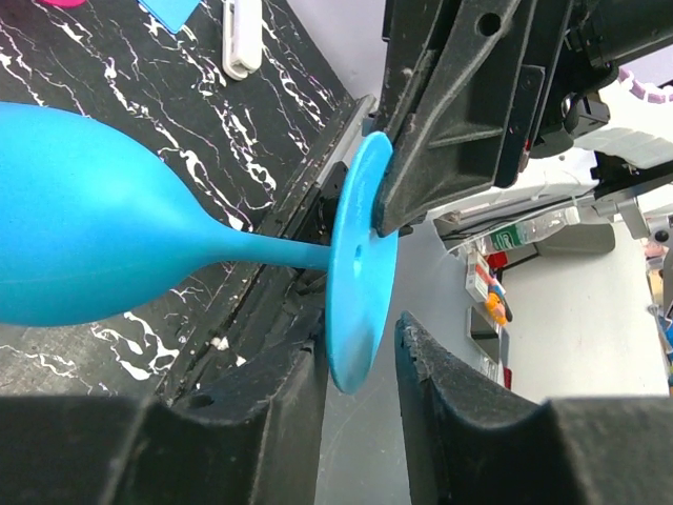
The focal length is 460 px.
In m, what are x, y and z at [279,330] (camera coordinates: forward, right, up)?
(0.500, -0.061, -0.085)

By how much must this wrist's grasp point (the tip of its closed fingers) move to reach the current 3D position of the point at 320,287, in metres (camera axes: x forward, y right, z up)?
(0.404, -0.027, -0.023)

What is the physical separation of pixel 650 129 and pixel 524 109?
0.931 ft

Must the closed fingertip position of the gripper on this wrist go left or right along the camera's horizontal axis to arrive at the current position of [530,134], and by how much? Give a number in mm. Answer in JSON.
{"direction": "right", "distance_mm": 74}

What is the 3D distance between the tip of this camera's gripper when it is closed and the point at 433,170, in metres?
0.058

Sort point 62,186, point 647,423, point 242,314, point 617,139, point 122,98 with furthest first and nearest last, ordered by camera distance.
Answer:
point 242,314 → point 122,98 → point 617,139 → point 62,186 → point 647,423

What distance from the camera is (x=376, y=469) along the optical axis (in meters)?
0.565

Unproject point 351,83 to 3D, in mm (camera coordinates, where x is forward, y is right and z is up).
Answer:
(764, 27, 283)

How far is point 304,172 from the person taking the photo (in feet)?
1.949

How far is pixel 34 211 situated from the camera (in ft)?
0.373

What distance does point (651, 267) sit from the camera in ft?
8.733

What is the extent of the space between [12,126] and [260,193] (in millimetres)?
408

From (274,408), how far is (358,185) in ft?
0.230

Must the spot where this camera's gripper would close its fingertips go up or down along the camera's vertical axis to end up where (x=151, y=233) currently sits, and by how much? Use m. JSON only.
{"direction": "up", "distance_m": 0.024}

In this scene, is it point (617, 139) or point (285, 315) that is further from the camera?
point (285, 315)

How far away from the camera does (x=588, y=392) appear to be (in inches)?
91.99

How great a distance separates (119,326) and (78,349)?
34mm

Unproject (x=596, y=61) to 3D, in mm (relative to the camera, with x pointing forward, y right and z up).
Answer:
(231, 138, 101)

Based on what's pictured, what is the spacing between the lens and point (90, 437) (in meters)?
0.033

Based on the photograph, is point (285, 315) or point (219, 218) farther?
point (285, 315)

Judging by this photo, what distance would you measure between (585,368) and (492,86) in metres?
2.722

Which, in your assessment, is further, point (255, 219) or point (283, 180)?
point (283, 180)

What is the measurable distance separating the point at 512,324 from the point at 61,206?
3.074 m

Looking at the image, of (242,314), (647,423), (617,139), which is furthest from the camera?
(242,314)

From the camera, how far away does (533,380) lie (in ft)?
8.393

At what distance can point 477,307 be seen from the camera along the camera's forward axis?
922 mm

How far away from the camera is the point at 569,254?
298.9 cm
